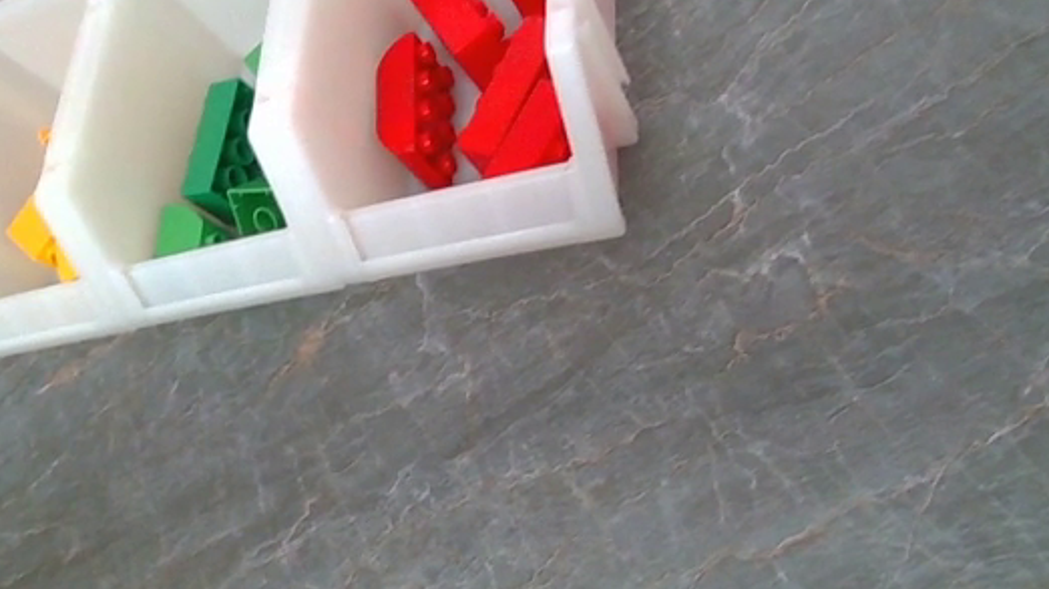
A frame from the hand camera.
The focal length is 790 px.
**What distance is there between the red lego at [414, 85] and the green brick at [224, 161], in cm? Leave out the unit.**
11.0

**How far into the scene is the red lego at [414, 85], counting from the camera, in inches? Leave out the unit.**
12.7

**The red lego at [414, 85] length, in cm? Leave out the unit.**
6.0

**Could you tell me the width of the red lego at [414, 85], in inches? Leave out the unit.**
1.3

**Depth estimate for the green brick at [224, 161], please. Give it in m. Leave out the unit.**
0.369

